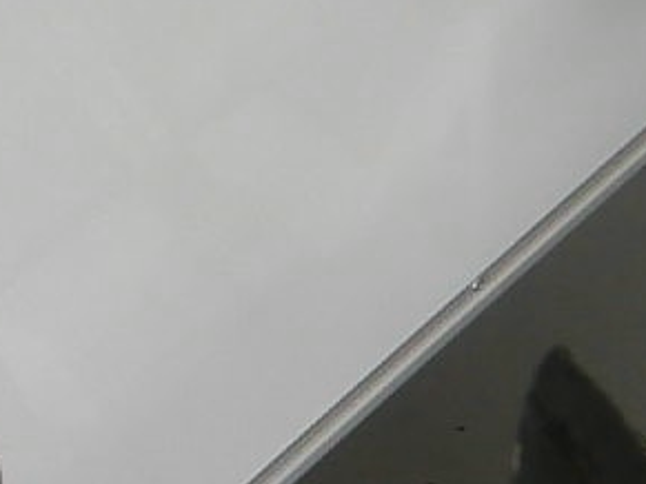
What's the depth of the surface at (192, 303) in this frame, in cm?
41.7 cm.
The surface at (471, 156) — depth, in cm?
46.8 cm.
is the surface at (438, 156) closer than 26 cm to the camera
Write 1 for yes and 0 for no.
0
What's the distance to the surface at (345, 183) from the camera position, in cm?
43.6 cm.
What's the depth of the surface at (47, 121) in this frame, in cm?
35.9 cm.
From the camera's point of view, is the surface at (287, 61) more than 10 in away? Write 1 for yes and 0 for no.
1
